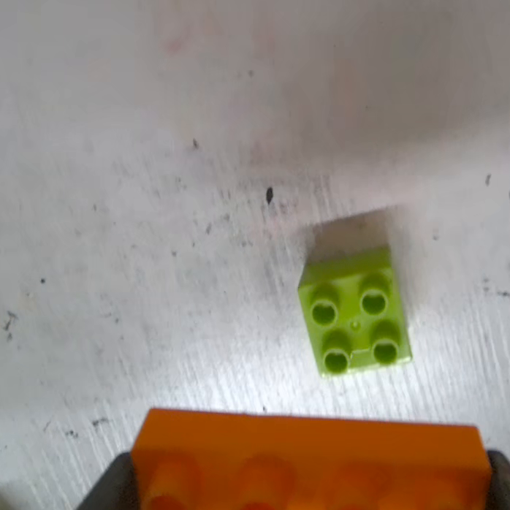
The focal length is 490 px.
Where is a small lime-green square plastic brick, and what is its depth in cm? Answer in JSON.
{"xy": [354, 313], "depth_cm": 15.9}
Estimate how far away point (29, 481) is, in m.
0.214
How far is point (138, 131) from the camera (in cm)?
17.8
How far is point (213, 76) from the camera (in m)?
0.172
